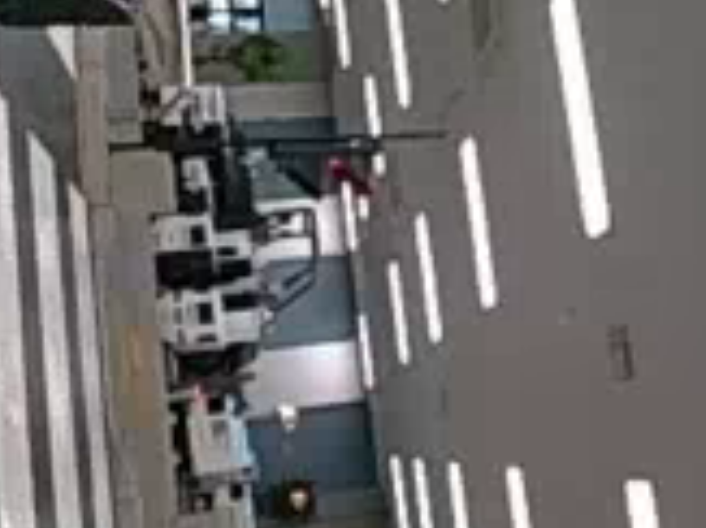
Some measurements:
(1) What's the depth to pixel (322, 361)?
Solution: 1373.1 cm from the camera.
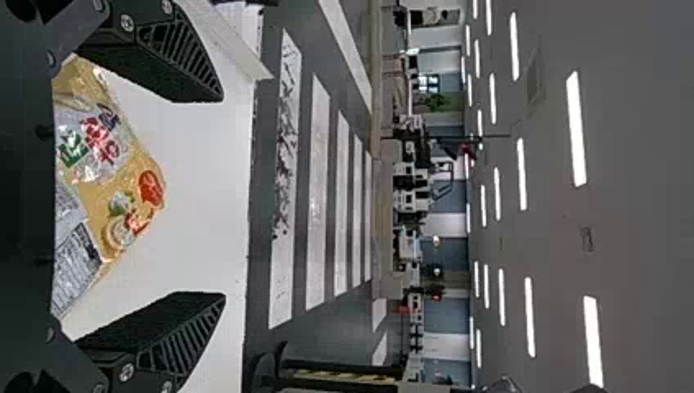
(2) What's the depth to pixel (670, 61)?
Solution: 241.3 cm from the camera.
